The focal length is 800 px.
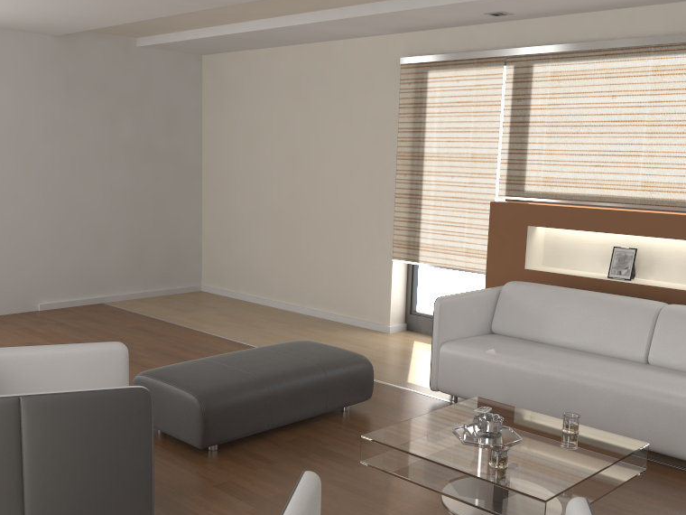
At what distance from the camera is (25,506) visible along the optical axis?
9.14ft

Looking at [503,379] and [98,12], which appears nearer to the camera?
[503,379]

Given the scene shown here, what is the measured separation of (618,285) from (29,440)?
4.01m

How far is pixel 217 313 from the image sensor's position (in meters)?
7.58

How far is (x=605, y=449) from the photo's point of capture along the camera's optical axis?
11.3 feet

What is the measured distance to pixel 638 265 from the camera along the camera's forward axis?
559cm

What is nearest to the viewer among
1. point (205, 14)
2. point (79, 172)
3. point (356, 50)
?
point (205, 14)

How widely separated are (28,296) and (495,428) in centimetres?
523

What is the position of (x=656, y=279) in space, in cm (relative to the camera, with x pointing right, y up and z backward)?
(212, -15, -550)

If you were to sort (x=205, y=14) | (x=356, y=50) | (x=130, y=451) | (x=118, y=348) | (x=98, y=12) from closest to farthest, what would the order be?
(x=130, y=451)
(x=118, y=348)
(x=98, y=12)
(x=205, y=14)
(x=356, y=50)

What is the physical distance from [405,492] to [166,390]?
1337 mm

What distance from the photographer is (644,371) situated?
4.48 meters

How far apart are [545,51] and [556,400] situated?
2.60 metres

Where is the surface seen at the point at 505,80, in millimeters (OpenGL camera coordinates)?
(1252, 1364, -6320)

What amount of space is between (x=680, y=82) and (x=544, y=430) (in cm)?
269

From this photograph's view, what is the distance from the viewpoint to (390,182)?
685 cm

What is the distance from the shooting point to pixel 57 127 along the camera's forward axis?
7379 mm

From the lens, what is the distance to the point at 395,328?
6996 mm

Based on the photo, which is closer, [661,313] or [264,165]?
[661,313]

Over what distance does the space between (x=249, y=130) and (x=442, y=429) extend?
5072 mm

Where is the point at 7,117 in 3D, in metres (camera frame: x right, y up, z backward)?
(-2.96, 1.24, -7.03)

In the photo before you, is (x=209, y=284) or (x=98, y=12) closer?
(x=98, y=12)

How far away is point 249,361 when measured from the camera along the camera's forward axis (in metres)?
4.49
